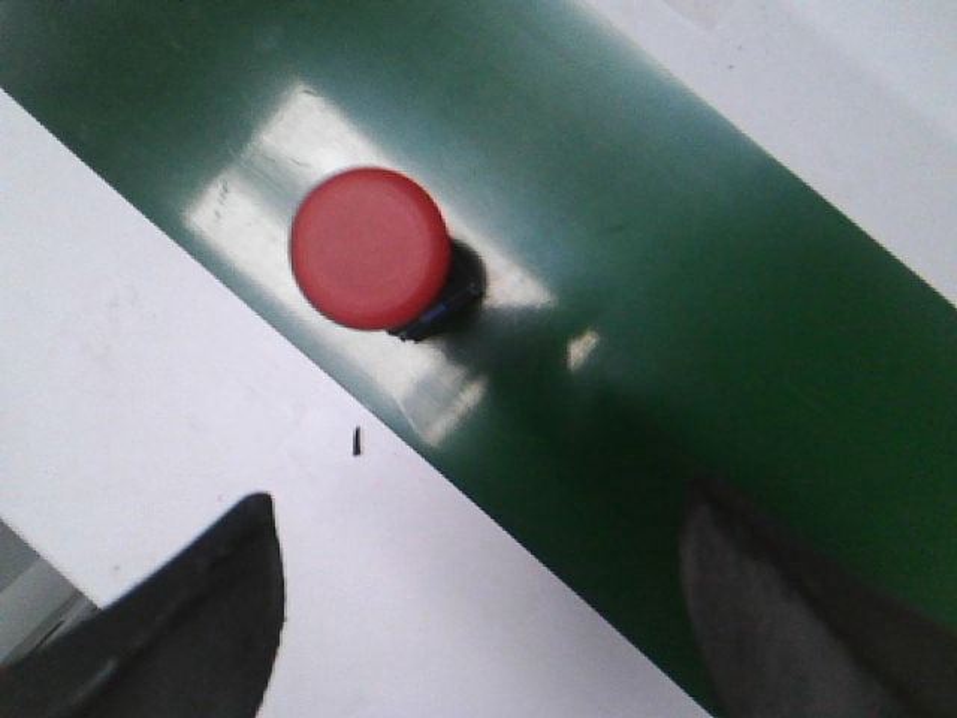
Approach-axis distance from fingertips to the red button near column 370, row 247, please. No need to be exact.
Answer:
0.04 m
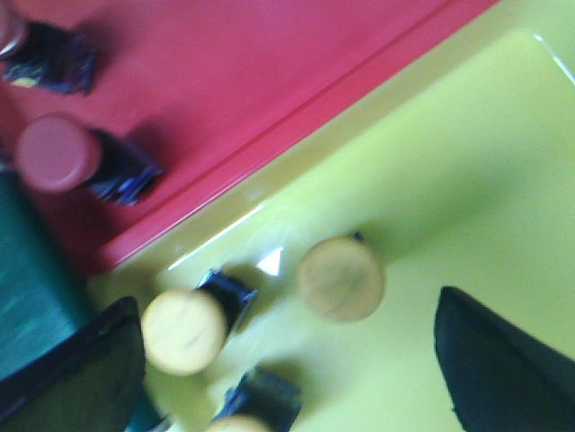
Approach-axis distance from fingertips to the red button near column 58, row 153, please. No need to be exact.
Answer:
0.11 m
